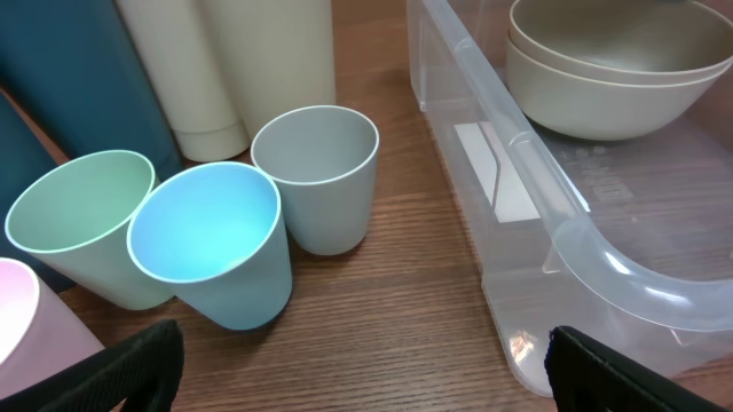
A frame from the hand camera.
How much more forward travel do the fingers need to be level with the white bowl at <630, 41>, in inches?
Approx. 12.8 inches
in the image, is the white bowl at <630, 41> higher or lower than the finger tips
Higher
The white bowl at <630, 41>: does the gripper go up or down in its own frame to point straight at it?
Up
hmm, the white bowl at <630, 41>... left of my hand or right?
Right
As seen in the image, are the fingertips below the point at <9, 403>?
No
